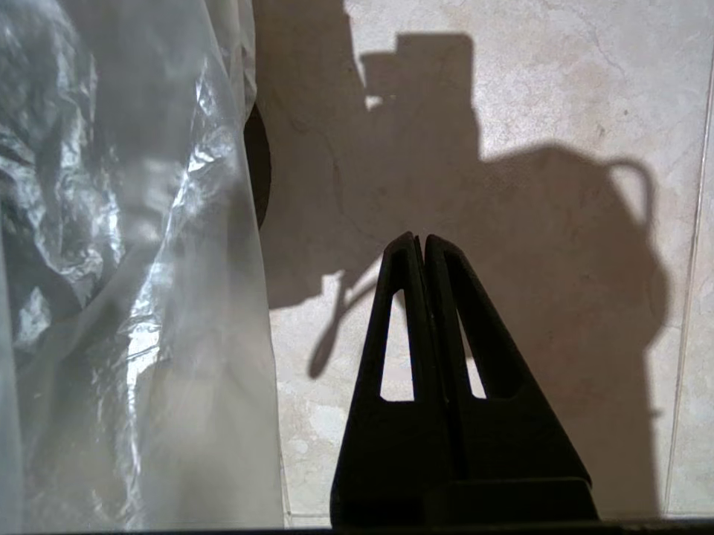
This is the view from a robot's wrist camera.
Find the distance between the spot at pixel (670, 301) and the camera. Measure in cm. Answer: Roughly 31.5 centimetres
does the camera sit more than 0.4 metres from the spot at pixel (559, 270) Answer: No
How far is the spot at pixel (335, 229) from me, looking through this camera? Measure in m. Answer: Roughly 0.333 metres
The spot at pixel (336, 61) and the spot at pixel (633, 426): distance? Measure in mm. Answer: Roughly 332 millimetres
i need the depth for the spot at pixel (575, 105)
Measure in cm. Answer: Roughly 29.1 centimetres
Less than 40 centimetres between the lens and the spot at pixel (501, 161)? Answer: Yes
